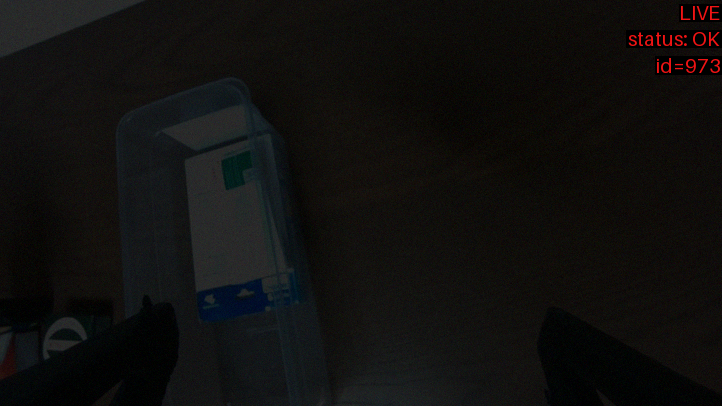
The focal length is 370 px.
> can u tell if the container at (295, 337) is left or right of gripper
left
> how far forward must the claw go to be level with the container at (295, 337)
approx. 0.161 m
